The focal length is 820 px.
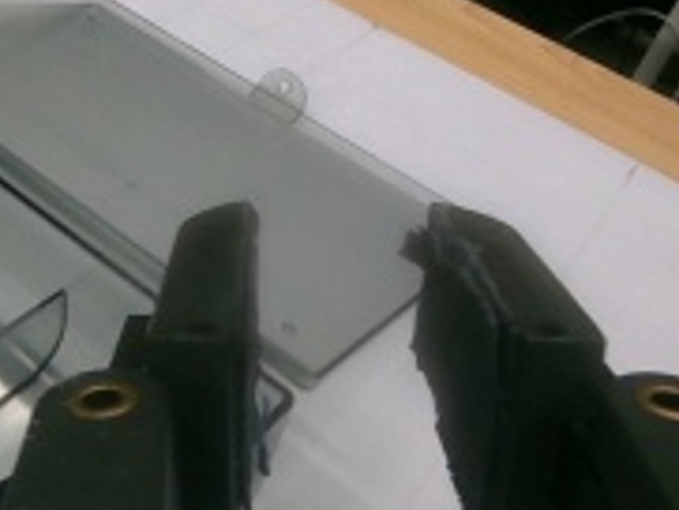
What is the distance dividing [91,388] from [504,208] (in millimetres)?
227

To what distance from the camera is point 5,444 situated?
0.178 m

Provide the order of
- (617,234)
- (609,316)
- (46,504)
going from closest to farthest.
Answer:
1. (46,504)
2. (609,316)
3. (617,234)

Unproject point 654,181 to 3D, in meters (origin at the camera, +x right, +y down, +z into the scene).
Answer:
(0.117, -0.027, 0.313)

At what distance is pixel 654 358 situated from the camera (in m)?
0.248

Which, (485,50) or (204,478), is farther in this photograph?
(485,50)

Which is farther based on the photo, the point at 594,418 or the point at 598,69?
the point at 598,69

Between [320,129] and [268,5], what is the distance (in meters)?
0.088

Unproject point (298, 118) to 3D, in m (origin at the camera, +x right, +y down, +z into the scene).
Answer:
(-0.015, -0.048, 0.287)

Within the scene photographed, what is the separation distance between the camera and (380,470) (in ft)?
0.652

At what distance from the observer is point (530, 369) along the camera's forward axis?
75mm

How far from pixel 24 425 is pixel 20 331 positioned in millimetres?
25

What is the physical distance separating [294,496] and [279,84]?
16.6cm

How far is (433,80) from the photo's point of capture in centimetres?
32.8

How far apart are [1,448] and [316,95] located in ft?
0.579

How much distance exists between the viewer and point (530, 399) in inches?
3.00

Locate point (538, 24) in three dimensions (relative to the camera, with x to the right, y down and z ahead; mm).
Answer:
(387, -454, 1634)

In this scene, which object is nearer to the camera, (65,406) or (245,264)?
(65,406)

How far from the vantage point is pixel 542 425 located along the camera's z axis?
0.077 meters

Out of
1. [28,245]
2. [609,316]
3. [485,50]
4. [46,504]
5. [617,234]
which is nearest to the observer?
[46,504]

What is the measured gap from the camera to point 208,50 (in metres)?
0.309

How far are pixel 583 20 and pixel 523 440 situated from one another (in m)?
1.681

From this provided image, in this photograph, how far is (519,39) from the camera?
410mm
